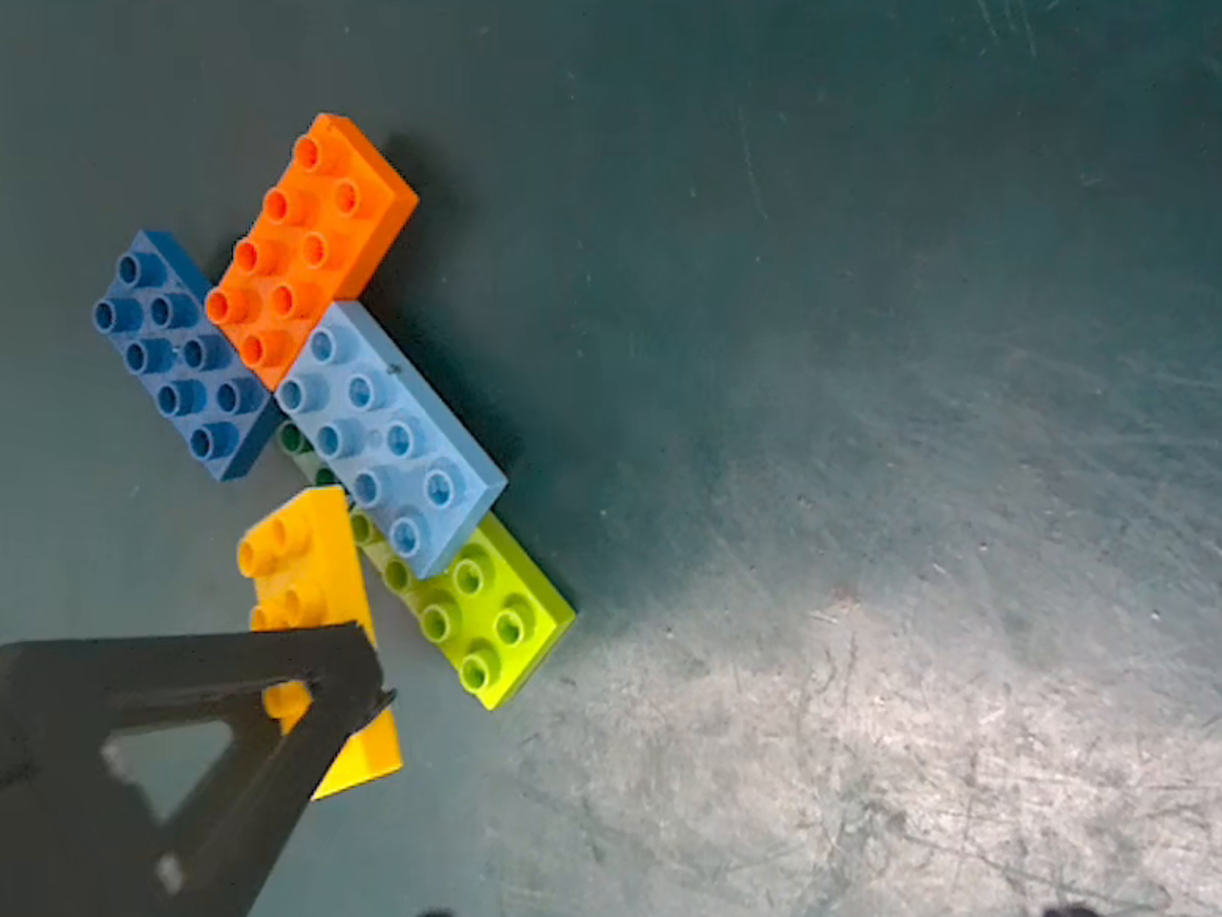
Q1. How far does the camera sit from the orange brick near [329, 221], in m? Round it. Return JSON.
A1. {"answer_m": 0.28}

